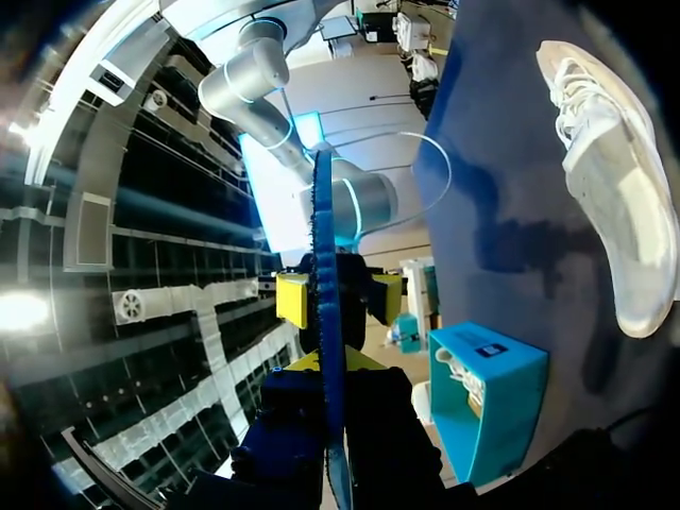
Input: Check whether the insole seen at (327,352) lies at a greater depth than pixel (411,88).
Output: no
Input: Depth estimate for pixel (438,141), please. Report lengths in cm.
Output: Pixel (438,141) sits 56.9 centimetres from the camera.
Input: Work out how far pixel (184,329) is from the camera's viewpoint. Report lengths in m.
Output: The estimated depth of pixel (184,329) from the camera is 3.483 metres.
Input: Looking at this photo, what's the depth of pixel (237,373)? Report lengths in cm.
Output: Pixel (237,373) has a depth from the camera of 459.2 centimetres.
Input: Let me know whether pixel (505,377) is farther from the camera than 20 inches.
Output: no
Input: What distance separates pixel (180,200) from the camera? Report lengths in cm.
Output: Along the camera's viewing axis, pixel (180,200) is 359.9 centimetres out.
